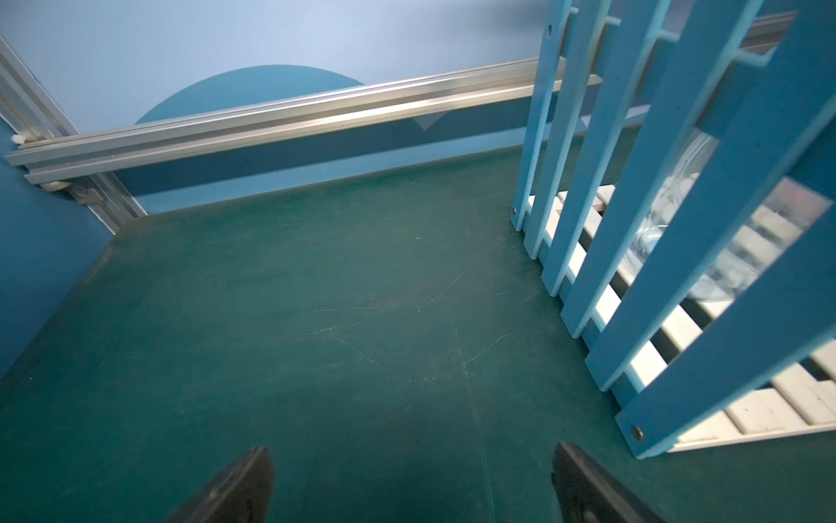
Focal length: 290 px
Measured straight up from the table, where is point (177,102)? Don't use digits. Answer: Four inches.
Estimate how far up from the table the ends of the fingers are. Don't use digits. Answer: Three inches.
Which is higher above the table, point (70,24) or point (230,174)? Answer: Point (70,24).
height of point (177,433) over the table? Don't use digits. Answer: Zero inches.
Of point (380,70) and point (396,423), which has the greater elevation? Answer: Point (380,70).
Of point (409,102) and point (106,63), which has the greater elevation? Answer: Point (106,63).
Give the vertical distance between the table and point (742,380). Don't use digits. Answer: Three inches.
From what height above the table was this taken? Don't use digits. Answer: Seven inches.
